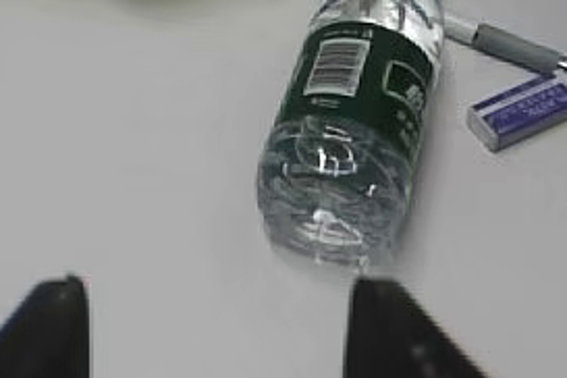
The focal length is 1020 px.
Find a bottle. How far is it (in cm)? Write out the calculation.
Pixel: (356, 106)
Opposite edges: (289, 81), (429, 112)
Span in pixels = √((429 − 289)² + (112 − 81)²) = 143 px
Actual span ≈ 5.7 cm
Distance from the camera = focal length × actual span / span in pixels = 1020 × 5.7 / 143 = 40.7 cm
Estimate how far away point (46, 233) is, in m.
0.426
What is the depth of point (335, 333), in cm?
38.7
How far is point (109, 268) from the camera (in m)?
0.413
